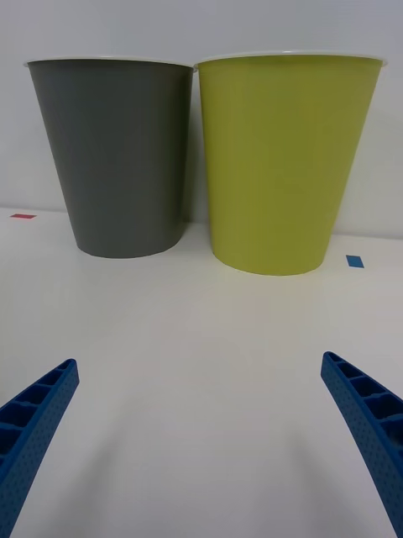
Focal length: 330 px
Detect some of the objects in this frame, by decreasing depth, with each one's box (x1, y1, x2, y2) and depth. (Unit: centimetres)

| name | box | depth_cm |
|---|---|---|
| blue tape piece | [346, 255, 364, 268] | 44.7 |
| dark gray bucket | [28, 59, 193, 258] | 35.6 |
| yellow-green bucket | [197, 53, 383, 275] | 31.8 |

